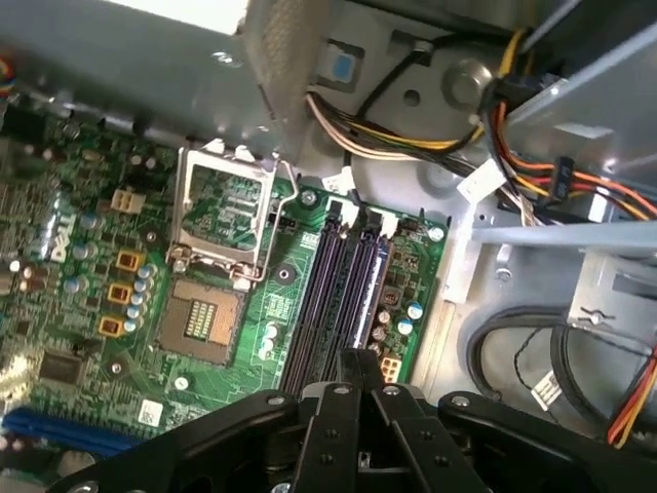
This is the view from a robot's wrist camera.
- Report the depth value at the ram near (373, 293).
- About 20.9 cm
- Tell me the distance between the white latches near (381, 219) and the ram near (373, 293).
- About 3.8 cm
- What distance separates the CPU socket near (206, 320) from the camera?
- About 22.2 cm
